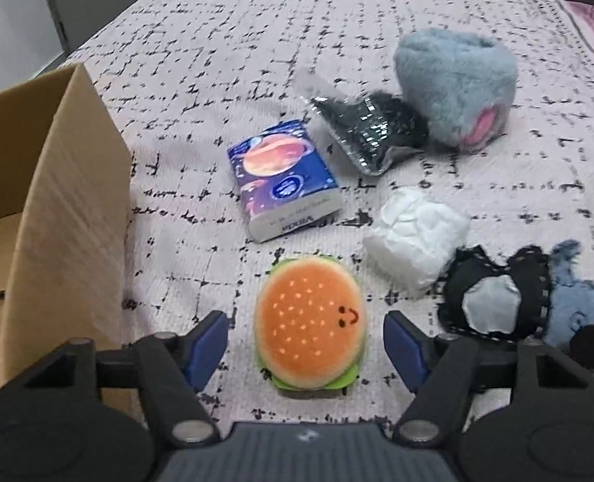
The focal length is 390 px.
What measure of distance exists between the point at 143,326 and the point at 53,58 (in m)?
1.622

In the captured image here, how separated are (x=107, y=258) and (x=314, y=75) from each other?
8.68 inches

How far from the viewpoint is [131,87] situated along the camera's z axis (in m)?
0.313

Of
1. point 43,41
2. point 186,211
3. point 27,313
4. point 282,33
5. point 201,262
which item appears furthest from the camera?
point 43,41

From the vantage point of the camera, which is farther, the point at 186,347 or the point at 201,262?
the point at 201,262

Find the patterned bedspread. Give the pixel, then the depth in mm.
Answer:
[545, 171], 199 mm

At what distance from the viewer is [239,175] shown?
223 mm

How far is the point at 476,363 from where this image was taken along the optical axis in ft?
0.276

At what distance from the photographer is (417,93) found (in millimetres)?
210

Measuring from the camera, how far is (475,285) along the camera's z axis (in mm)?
164

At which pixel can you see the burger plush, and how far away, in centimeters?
[310,333], 15.7 centimeters

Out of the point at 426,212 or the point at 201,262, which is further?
the point at 201,262

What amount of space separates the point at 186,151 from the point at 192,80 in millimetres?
92

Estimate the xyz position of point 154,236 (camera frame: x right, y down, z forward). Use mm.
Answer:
(-85, -2, 221)

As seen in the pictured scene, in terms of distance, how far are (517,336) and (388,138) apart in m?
0.128

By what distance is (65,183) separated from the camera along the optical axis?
0.135m

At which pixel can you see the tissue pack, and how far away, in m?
(284,179), 0.210 m

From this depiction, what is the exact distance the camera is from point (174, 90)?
0.304 meters

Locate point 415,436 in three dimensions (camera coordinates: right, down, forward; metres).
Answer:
(0.020, 0.033, 0.057)

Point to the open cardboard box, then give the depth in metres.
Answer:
(68,212), 0.134 metres

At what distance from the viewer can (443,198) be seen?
20.5cm
